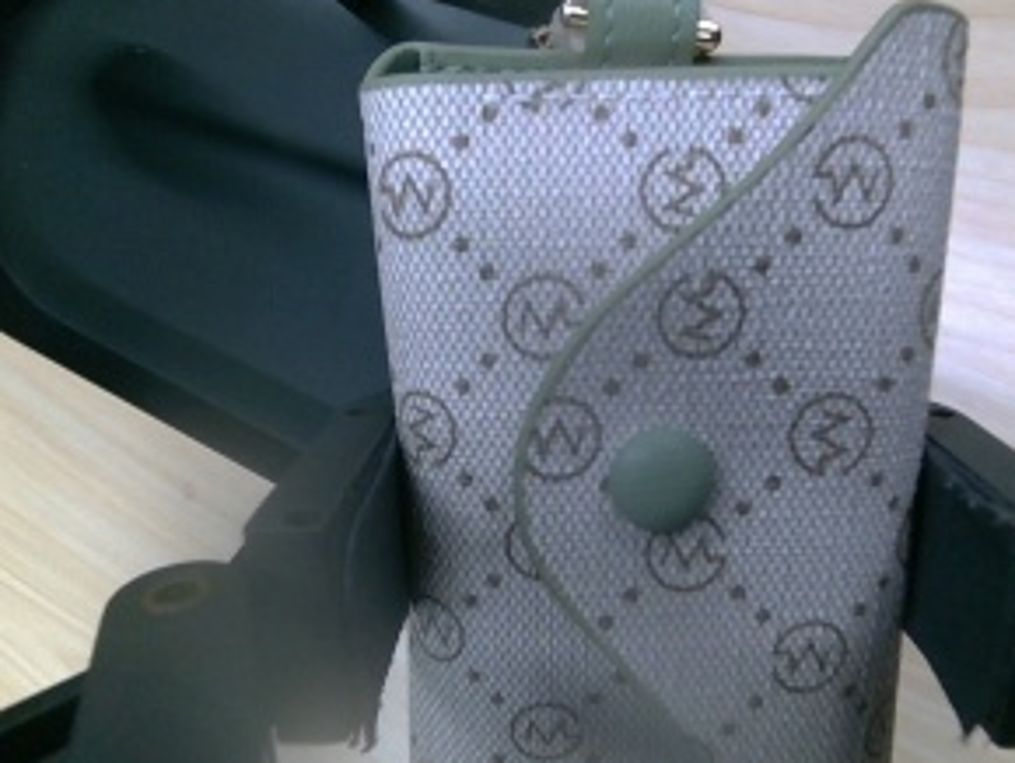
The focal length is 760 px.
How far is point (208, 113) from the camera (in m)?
0.253
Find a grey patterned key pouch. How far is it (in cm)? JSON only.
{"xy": [663, 215], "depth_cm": 7.1}
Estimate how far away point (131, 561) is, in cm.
26.3
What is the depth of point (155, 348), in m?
0.260
